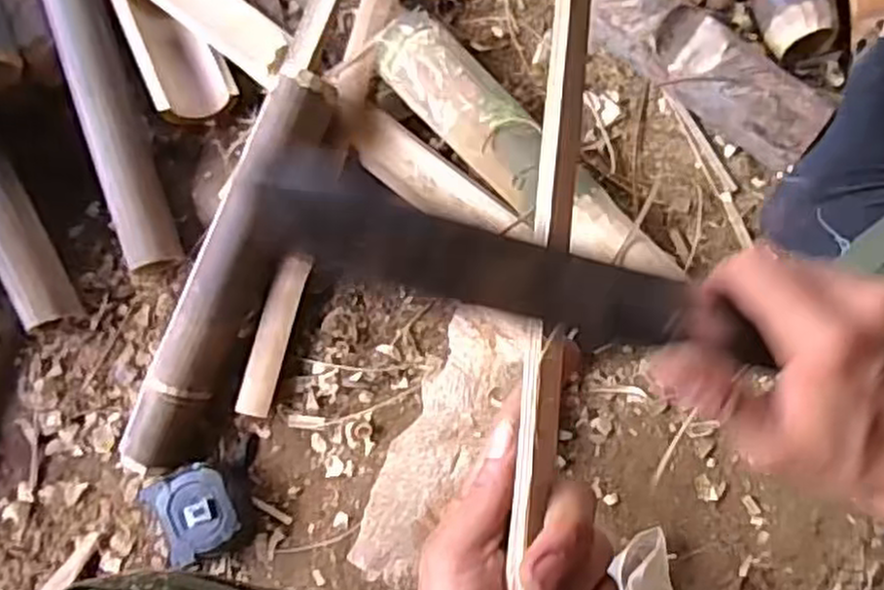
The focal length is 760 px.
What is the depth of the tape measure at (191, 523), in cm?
70.5
